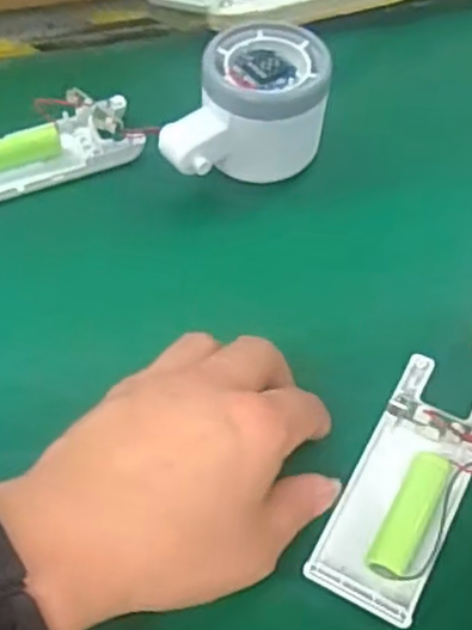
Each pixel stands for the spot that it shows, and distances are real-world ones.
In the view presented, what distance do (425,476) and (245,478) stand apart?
3.61 inches

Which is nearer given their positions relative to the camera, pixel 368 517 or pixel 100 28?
pixel 368 517

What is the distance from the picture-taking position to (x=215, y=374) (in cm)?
25.4

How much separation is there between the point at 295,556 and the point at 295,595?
1.4 cm

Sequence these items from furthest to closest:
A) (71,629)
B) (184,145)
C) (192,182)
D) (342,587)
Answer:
(192,182)
(184,145)
(342,587)
(71,629)

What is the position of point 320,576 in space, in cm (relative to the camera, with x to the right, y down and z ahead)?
(2.9, 9.1, 27.0)

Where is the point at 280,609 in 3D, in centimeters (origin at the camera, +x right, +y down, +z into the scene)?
(1.6, 10.4, 27.3)

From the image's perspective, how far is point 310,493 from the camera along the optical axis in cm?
26.9

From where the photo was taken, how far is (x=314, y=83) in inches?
14.58

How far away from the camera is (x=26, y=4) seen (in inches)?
18.43

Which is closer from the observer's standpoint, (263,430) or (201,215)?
(263,430)

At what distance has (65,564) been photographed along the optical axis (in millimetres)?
190

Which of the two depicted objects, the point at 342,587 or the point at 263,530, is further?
the point at 342,587

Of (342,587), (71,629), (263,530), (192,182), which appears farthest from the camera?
(192,182)

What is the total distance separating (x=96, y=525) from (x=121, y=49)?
1.103 feet

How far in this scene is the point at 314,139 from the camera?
397mm

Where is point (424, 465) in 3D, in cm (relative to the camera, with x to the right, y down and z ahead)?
(6.9, 5.6, 29.3)

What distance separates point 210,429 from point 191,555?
3.7 centimetres

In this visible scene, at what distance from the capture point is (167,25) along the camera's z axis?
0.472 metres

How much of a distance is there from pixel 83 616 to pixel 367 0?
398 mm

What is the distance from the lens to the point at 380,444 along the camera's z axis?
0.312 m

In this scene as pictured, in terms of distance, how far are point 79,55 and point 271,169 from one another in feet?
0.482

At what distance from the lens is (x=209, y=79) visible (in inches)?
14.57
